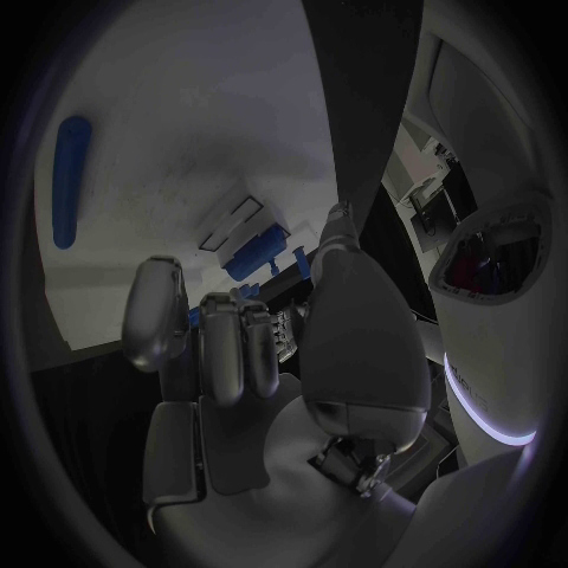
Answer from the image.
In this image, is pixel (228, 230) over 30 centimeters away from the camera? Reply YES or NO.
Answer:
NO
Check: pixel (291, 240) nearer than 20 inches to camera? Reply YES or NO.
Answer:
YES
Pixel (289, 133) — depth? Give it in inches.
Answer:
around 3.3 inches
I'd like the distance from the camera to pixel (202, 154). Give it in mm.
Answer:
around 69 millimeters
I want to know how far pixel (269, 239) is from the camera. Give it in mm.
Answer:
around 135 millimeters
